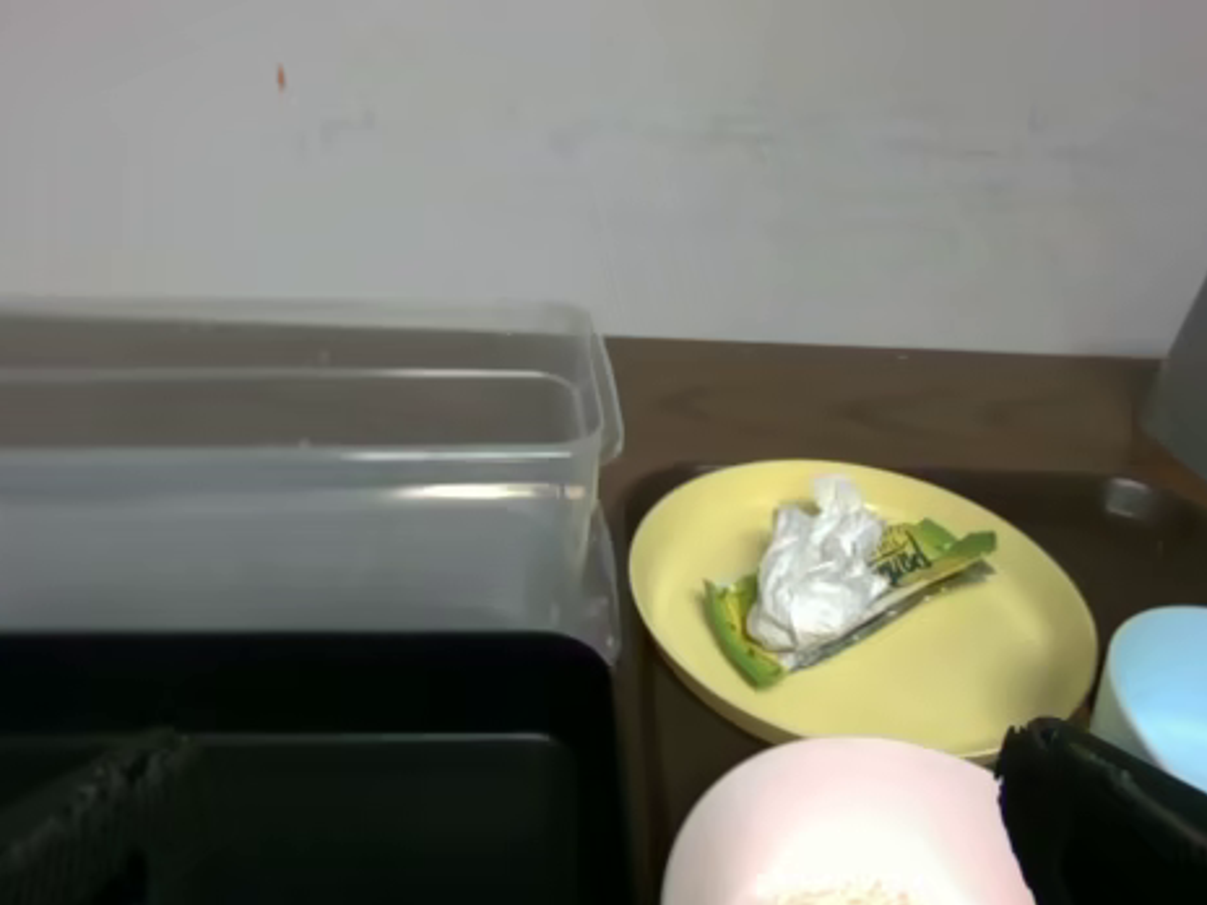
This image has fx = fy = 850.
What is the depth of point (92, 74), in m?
0.52
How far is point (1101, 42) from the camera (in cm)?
51.3
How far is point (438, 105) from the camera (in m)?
0.53
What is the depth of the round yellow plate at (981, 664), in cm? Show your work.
Real span ≈ 18.2 cm
Edge pixels: (633, 586), (1094, 627)
Apparent span = √((1094 − 633)² + (627 − 586)²) = 463 px
Distance from the camera = focal length × real span / apparent span = 850 × 18.2 / 463 = 33.4 cm
